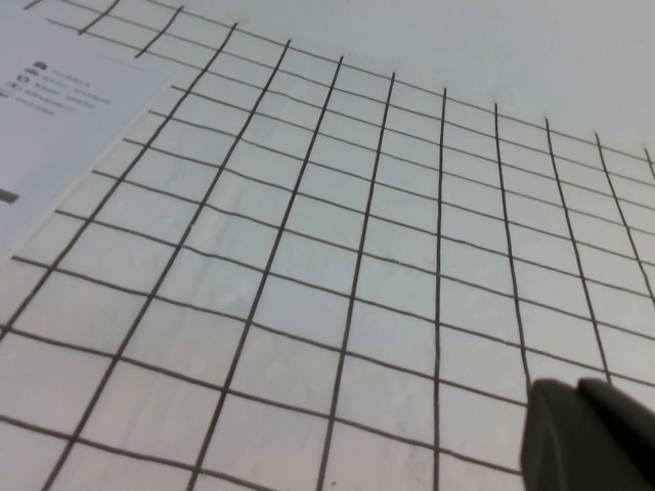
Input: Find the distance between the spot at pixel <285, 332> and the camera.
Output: 0.315 m.
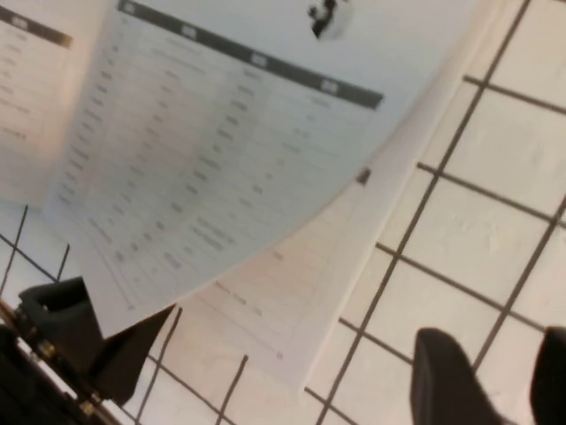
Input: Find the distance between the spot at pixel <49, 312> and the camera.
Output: 0.218 m.
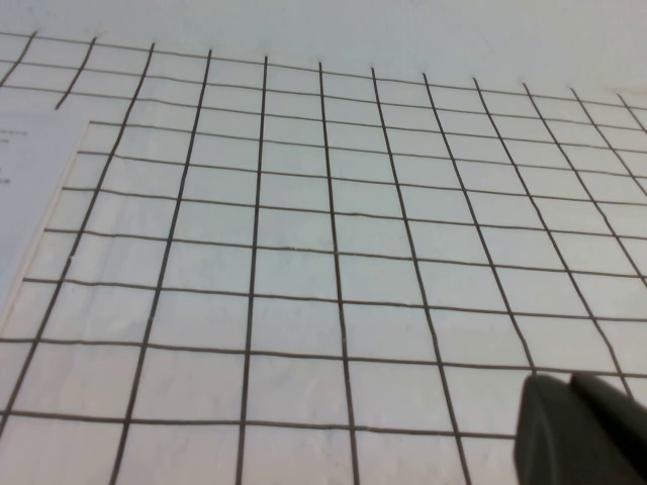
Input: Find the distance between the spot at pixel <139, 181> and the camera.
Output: 0.398 m.
